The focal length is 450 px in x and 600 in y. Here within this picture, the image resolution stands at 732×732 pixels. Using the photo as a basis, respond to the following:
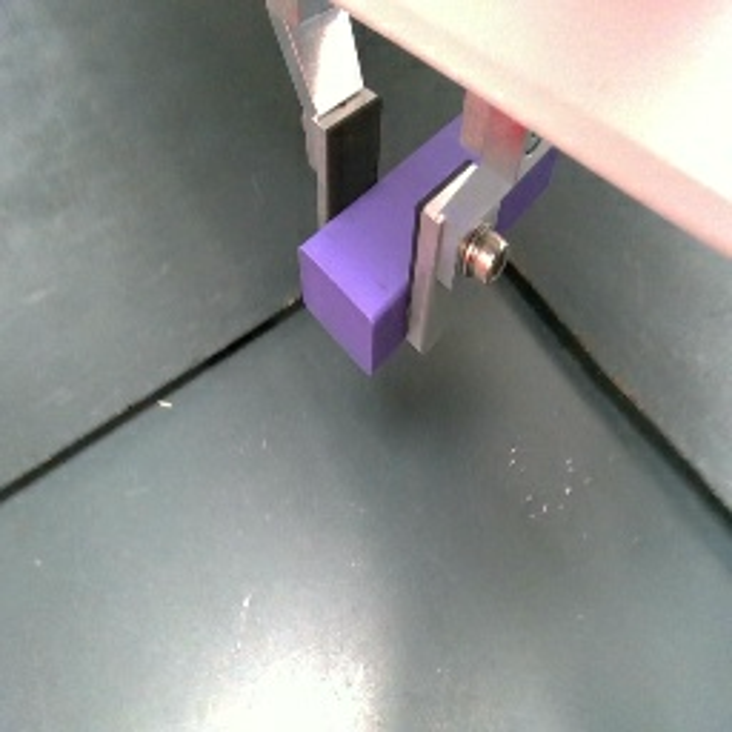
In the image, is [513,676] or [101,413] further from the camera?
[101,413]

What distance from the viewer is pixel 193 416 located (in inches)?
8.48

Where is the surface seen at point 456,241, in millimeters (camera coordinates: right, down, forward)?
(26, -25, 116)

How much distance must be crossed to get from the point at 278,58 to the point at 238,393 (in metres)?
0.123

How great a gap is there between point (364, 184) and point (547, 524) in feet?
0.417

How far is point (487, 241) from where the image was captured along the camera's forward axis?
0.116 metres

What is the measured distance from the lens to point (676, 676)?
16.0cm

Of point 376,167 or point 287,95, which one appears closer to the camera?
point 376,167

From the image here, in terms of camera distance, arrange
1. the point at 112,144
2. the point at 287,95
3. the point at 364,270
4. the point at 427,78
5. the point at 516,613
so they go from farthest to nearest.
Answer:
the point at 427,78 > the point at 287,95 > the point at 112,144 > the point at 516,613 > the point at 364,270

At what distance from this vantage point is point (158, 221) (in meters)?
0.204

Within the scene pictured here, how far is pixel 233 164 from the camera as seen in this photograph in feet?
0.698

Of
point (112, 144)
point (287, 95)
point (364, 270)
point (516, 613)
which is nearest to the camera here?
point (364, 270)

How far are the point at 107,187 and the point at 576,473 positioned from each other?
22.6 centimetres

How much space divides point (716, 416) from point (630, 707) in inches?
3.60

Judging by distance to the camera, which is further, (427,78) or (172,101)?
(427,78)

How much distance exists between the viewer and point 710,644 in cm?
16.4

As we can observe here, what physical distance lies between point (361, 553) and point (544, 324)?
128mm

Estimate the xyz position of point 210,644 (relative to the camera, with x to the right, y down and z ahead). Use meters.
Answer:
(-0.057, 0.080, 0.172)

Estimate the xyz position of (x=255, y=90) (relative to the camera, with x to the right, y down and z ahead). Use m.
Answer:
(-0.048, -0.100, 0.212)

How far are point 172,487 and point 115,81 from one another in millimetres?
135

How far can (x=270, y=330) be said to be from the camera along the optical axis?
23.5 centimetres

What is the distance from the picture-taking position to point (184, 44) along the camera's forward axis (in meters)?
0.199

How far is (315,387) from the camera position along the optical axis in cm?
21.9
